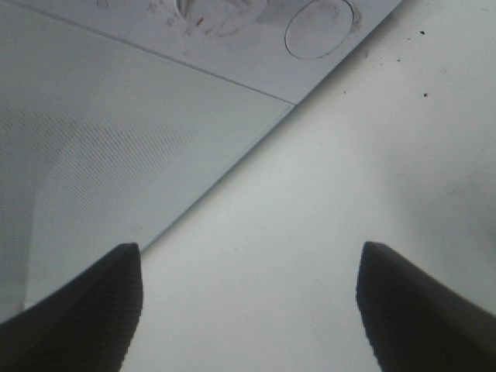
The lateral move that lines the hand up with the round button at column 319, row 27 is 4 centimeters right.
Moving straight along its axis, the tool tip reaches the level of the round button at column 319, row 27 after 10 centimeters.
